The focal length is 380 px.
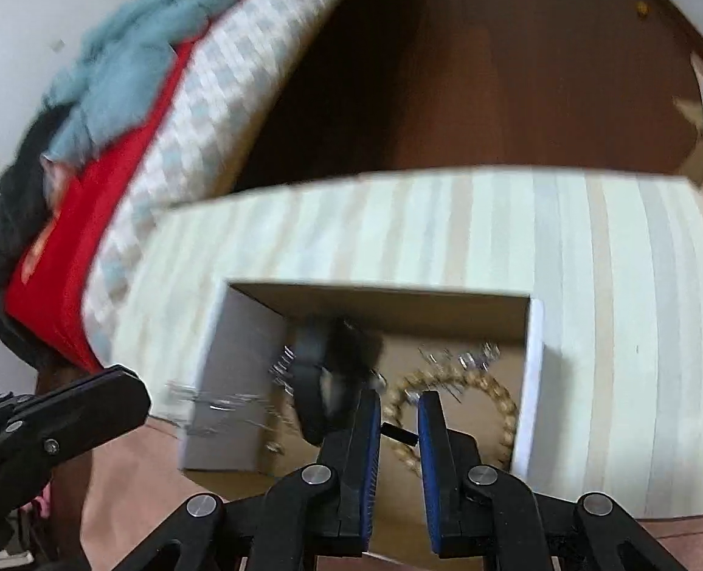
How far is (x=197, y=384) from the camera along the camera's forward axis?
0.198 meters

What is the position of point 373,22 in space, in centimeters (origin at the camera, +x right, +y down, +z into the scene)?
(5.2, -110.1, 128.8)

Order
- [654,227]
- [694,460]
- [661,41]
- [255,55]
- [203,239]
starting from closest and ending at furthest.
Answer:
[694,460]
[654,227]
[203,239]
[255,55]
[661,41]

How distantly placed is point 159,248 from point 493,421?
0.393 metres

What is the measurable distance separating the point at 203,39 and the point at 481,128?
0.674m

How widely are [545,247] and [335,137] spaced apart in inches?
36.40

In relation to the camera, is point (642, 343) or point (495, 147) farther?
point (495, 147)

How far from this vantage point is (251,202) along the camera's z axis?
13.84 inches

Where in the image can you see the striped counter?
[643,319]

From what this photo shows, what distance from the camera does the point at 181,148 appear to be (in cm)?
47.3

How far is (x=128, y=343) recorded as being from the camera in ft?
1.186

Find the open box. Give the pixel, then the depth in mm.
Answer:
(219, 380), 213 mm

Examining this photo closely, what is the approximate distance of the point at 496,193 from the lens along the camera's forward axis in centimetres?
24.0

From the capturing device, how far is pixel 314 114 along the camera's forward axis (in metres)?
1.119

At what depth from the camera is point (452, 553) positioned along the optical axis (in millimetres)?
62

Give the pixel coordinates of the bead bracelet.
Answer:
(497,398)

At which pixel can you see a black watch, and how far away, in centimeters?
[322, 380], 19.3 centimeters

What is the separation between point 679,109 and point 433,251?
66.4 centimetres

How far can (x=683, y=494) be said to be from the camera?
0.379 feet

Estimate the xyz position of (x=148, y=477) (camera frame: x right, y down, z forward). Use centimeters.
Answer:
(-19.8, 17.3, 28.1)
